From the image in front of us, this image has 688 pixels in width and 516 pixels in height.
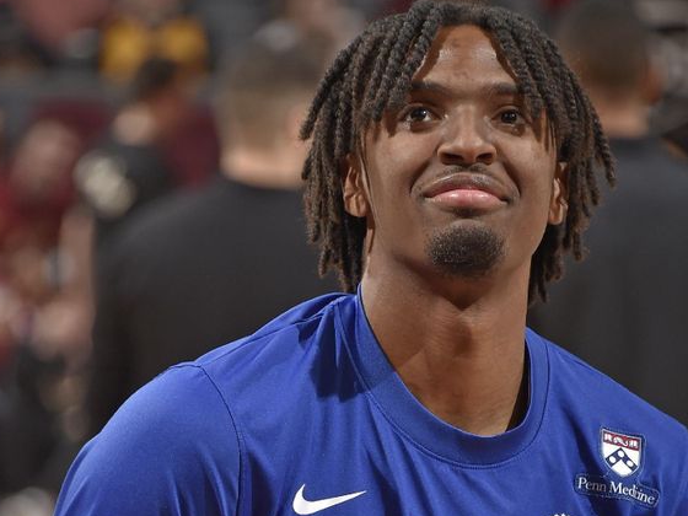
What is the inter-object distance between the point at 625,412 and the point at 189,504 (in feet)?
2.89

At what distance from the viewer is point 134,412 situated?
4.02 meters

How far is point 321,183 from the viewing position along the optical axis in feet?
15.7

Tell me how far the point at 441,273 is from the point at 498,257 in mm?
76

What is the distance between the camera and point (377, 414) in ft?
14.1

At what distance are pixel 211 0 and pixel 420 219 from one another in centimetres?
1929

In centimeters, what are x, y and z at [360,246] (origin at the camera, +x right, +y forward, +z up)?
(2, 493, 2)

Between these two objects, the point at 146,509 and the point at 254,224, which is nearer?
the point at 146,509

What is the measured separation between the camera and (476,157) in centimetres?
423

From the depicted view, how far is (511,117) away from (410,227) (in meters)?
0.21

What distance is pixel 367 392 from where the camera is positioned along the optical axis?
4.34 meters

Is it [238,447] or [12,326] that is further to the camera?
[12,326]

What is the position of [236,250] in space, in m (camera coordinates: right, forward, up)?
(-0.25, 7.80, 0.02)

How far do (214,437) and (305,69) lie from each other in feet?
14.2

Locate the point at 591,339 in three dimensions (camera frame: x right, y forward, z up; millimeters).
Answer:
(567, 7581, -187)

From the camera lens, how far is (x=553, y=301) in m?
7.58

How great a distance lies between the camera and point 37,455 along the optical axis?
16.2 m

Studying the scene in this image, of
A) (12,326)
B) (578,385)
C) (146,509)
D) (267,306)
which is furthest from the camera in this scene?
(12,326)

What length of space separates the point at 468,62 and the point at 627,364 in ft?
10.8

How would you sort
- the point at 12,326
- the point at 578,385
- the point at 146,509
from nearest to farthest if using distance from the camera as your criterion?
the point at 146,509 < the point at 578,385 < the point at 12,326

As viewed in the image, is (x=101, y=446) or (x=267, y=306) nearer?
(x=101, y=446)

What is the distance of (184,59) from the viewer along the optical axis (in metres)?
20.6

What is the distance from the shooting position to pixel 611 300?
760 centimetres
